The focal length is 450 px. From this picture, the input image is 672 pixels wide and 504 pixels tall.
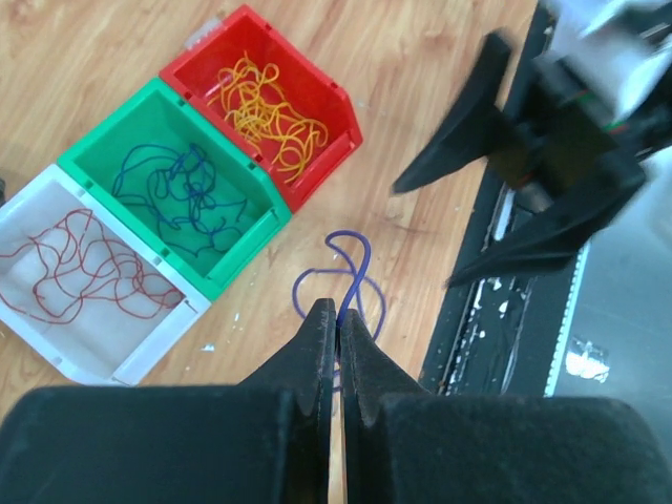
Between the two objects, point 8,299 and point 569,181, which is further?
point 8,299

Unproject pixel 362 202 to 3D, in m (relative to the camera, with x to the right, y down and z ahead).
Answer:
(0.031, -0.058, 0.530)

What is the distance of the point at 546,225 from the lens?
0.26 meters

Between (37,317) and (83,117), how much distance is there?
224 millimetres

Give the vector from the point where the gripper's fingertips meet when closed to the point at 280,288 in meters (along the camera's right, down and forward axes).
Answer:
(-0.060, 0.019, 0.344)

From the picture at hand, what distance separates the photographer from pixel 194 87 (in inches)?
18.69

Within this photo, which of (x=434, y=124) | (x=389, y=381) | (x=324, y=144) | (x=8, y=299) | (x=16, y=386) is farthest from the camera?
(x=434, y=124)

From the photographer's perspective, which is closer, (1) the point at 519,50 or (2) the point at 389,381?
(2) the point at 389,381

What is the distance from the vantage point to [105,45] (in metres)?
0.50

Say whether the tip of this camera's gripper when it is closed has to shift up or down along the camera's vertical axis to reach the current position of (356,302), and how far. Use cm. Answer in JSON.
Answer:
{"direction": "down", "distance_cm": 3.7}

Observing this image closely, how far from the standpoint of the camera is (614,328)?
56.8 centimetres

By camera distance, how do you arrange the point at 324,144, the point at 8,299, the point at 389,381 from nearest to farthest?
the point at 389,381 → the point at 8,299 → the point at 324,144

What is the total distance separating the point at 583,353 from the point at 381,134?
366mm

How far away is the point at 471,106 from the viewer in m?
0.29

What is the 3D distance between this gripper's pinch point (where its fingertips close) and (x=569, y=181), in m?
0.20

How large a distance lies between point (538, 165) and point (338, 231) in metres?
0.26

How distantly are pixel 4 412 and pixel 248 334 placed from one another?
0.767 feet

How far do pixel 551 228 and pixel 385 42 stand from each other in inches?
16.25

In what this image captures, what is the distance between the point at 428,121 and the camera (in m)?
0.57

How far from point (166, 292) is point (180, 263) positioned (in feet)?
0.26

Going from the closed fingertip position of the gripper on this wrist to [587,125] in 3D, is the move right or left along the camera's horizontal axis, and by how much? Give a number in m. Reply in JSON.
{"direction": "right", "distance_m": 0.134}

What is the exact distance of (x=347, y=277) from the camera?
511 mm

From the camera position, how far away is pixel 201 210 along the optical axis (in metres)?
0.48

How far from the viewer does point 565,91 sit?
0.25m

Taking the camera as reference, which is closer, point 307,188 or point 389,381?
point 389,381

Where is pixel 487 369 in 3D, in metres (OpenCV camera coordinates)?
(0.177, 0.137, 0.526)

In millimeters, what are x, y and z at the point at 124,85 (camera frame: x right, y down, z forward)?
(-232, -182, 497)
